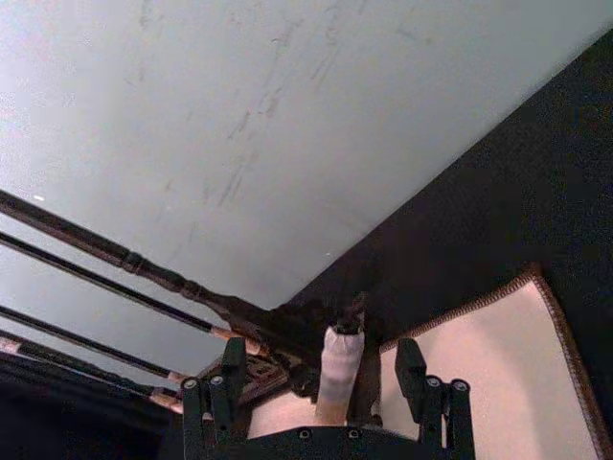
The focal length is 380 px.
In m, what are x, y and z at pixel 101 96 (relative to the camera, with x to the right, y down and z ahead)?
(-0.193, -0.127, 0.355)

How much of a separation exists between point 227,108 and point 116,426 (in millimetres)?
962

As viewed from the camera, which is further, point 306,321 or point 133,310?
point 133,310

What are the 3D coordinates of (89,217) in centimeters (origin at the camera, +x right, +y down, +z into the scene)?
(-28.2, -1.7, 49.2)

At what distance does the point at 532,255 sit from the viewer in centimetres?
22.5

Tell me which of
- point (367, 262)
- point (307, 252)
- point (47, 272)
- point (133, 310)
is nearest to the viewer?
point (367, 262)

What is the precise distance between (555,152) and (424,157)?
12.2cm

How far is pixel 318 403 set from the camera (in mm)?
158

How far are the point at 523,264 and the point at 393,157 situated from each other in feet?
0.550

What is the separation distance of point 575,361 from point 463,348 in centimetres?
6.8

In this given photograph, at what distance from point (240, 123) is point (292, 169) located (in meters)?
0.069

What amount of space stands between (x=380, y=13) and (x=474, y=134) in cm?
13.2

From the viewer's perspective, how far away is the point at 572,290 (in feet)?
0.637

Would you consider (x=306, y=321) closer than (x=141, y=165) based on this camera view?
Yes

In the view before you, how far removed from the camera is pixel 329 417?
6.19 inches

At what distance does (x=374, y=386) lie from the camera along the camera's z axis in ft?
0.942

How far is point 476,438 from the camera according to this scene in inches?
8.00

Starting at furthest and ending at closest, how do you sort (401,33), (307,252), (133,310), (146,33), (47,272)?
(133,310) > (47,272) > (307,252) > (146,33) > (401,33)

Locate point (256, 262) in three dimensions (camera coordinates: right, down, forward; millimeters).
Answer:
(-66, 43, 514)

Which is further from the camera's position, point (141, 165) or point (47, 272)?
point (47, 272)

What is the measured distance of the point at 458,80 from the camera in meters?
0.299

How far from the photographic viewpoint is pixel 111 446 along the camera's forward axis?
937 millimetres

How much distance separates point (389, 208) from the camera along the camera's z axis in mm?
408
